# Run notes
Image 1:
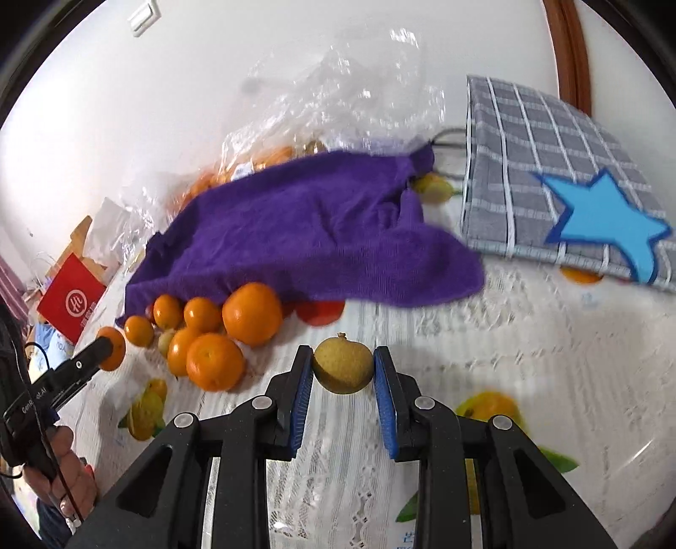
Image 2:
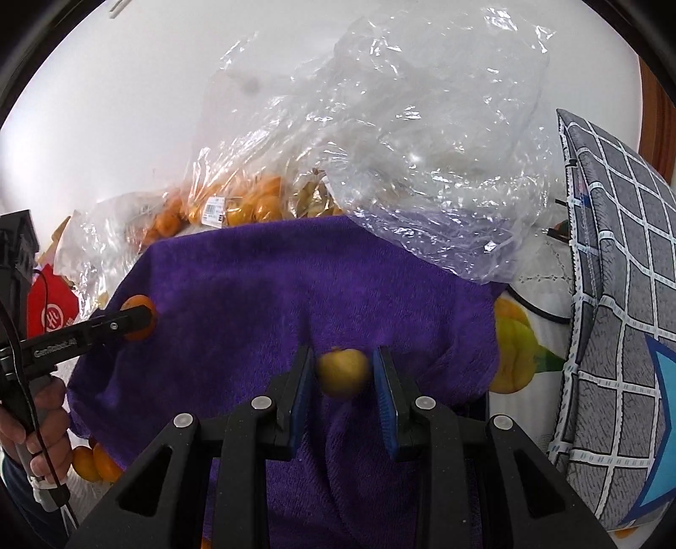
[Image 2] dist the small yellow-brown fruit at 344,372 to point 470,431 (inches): 2.5
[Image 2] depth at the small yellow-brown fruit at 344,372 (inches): 4.5
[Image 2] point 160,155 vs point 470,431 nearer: point 470,431
